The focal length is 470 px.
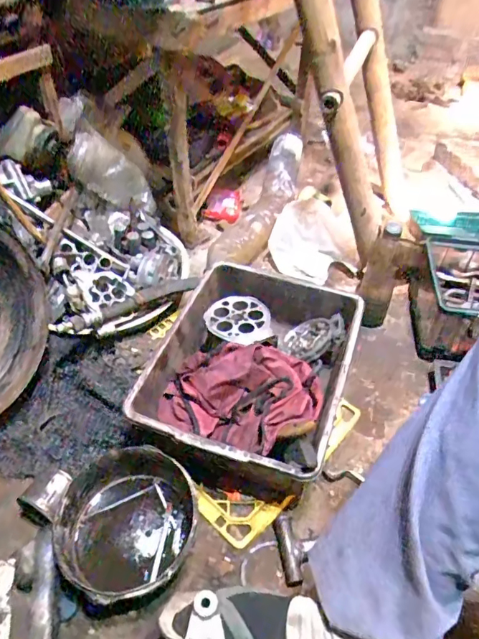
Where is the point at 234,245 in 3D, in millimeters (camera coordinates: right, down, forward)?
(-12, -169, 1060)

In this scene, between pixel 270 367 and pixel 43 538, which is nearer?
pixel 43 538

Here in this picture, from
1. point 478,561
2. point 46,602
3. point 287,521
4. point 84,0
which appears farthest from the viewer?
point 84,0

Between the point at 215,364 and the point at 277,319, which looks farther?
the point at 277,319

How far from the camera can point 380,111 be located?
113.3cm

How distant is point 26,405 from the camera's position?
772 millimetres

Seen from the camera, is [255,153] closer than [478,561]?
No

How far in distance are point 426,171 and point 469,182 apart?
15.8 cm

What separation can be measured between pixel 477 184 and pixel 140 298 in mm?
1236

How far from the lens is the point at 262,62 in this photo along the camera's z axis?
1193mm

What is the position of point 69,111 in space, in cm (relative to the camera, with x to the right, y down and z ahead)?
(-33.2, -40.5, 91.0)

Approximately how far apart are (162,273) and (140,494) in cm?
43.4

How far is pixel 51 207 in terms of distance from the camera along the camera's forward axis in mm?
1007

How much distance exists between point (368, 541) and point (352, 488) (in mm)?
272

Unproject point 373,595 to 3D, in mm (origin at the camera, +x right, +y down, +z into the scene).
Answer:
(129, 265, 447)

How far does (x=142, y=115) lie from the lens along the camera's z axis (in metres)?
0.91

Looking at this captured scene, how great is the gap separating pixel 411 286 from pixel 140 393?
2.226 ft

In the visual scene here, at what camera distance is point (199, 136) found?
1002 millimetres

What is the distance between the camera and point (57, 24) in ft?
2.73

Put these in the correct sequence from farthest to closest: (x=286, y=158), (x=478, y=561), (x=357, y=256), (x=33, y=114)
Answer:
(x=286, y=158) > (x=357, y=256) > (x=33, y=114) > (x=478, y=561)

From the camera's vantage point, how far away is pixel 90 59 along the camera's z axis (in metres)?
0.85

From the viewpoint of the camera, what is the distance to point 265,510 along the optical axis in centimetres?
71.9

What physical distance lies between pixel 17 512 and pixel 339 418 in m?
0.54
